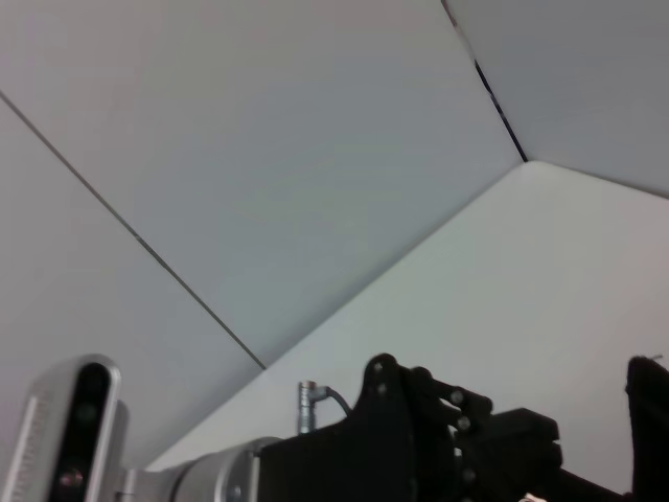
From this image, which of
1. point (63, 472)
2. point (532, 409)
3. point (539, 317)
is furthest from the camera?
point (539, 317)

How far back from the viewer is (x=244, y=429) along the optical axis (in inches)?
26.59

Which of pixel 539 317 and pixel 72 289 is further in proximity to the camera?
pixel 72 289

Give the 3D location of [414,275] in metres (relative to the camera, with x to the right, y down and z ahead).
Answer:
(0.082, 0.026, 0.711)

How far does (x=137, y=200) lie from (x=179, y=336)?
159 millimetres

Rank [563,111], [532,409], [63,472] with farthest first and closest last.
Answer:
[563,111]
[532,409]
[63,472]

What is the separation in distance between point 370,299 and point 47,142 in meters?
0.367

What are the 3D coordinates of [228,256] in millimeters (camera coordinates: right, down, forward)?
(-122, 5, 682)

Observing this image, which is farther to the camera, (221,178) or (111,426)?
(221,178)

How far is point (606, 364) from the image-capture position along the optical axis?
0.478 m

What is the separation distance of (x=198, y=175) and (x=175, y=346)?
193 mm

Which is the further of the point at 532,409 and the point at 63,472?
the point at 532,409

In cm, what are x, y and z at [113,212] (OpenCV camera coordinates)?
(-22.4, -3.9, 62.6)

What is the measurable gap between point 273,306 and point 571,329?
33.3cm

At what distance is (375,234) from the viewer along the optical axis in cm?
73.8

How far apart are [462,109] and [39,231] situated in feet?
1.514

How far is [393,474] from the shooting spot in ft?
0.714

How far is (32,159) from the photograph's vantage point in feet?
1.920

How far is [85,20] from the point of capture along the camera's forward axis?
0.563 m

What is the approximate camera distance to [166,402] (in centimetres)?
71.5

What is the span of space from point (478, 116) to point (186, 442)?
1.631 ft

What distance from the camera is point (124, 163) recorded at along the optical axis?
2.013ft

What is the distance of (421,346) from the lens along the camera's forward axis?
61.4 cm
